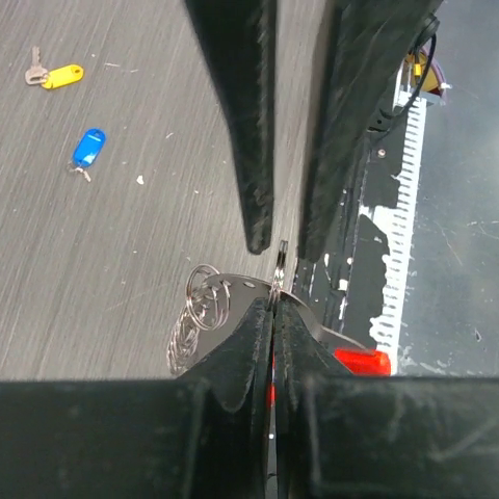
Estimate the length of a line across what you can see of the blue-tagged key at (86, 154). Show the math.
Real size: about 5.2 cm
Edges: (79, 171), (97, 129)
Size in pixels = sqrt((97 - 79)^2 + (171 - 129)^2) = 46 px
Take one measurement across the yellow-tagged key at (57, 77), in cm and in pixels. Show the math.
Real size: about 4.7 cm
Edges: (43, 82), (83, 70)
Size in pixels = sqrt((83 - 43)^2 + (82 - 70)^2) = 42 px
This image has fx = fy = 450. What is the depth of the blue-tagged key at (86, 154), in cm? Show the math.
Depth = focal length * real size / size in pixels = 450 * 5.2 / 46 = 50.9 cm
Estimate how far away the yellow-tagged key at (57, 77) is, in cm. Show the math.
Depth = focal length * real size / size in pixels = 450 * 4.7 / 42 = 50.4 cm
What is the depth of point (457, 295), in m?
0.524
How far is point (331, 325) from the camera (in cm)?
48.9
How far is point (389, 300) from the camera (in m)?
0.507
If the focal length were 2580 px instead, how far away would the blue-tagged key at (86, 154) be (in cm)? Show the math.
Depth = focal length * real size / size in pixels = 2580 * 5.2 / 46 = 291.7 cm
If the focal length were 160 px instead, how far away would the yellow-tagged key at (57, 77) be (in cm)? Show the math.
Depth = focal length * real size / size in pixels = 160 * 4.7 / 42 = 17.9 cm
